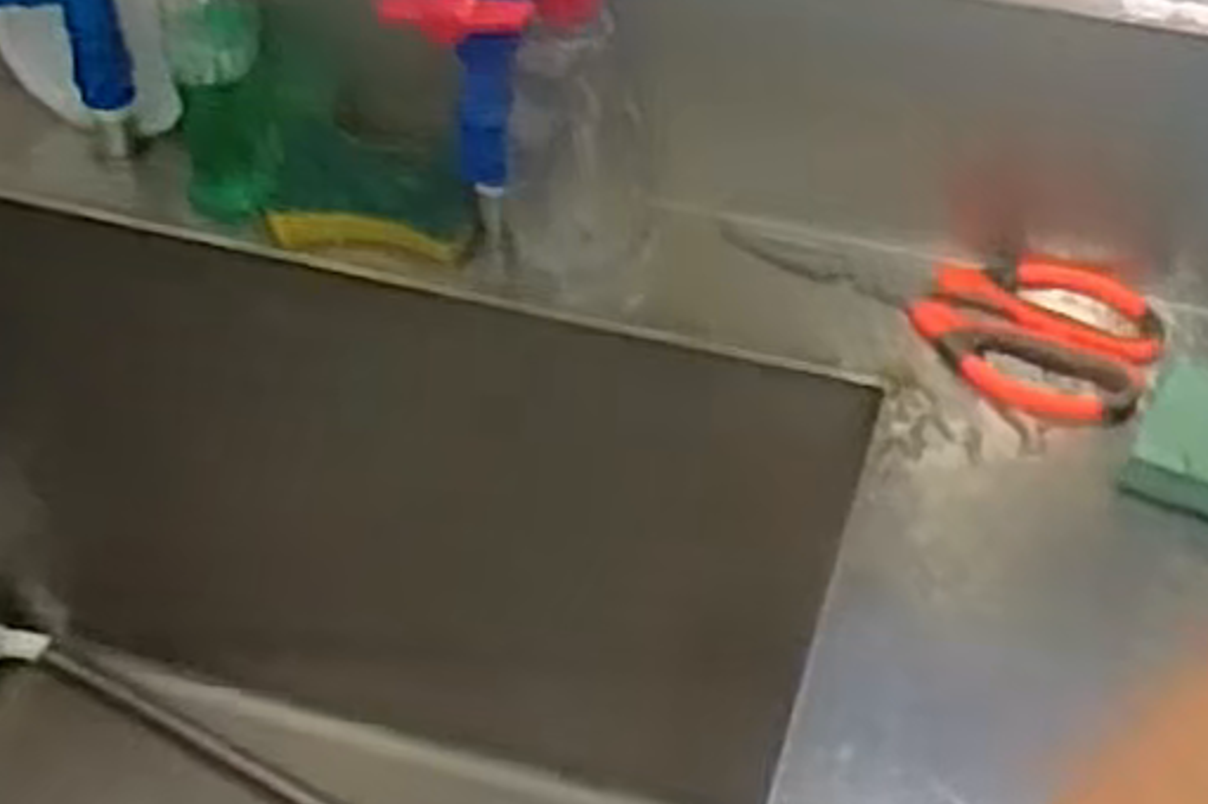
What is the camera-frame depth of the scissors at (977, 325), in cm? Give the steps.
Opposite edges: (758, 259), (1148, 295)
Actual size across the view ≈ 17.9 cm
Size in the image = √((1148 - 758)² + (295 - 259)²) = 392 px
Focal length ≈ 1790 px
Distance = focal length · actual size / size in the image = 1790 · 17.9 / 392 = 81.7 cm
